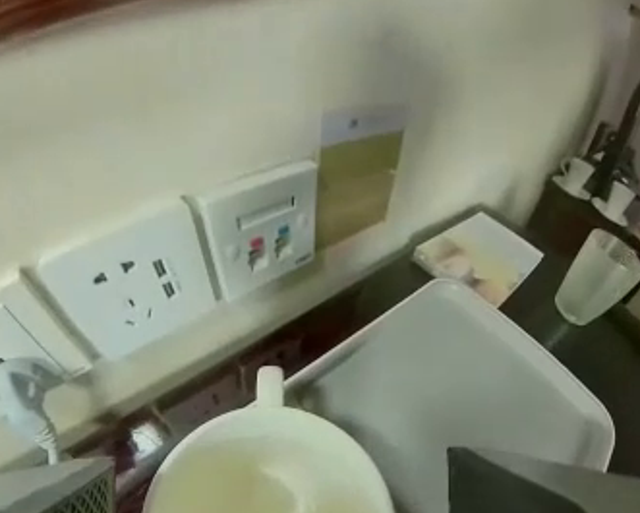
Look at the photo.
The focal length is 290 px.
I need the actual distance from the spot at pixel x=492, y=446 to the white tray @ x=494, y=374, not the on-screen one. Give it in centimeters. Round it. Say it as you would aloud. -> Seven centimetres.
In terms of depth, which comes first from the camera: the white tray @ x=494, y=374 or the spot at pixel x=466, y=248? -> The white tray @ x=494, y=374.
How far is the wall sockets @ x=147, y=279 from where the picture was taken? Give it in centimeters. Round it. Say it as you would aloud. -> Sixteen centimetres.
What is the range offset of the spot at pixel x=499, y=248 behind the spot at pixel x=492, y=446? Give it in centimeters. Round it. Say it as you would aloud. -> Twenty centimetres.
